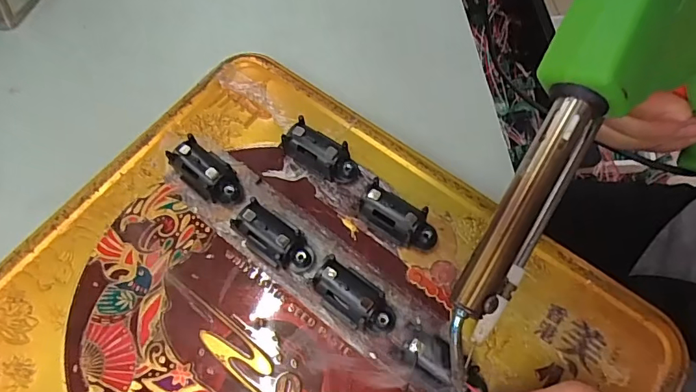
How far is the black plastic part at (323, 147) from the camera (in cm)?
21.0
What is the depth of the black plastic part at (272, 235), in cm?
19.4
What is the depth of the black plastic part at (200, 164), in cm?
20.8
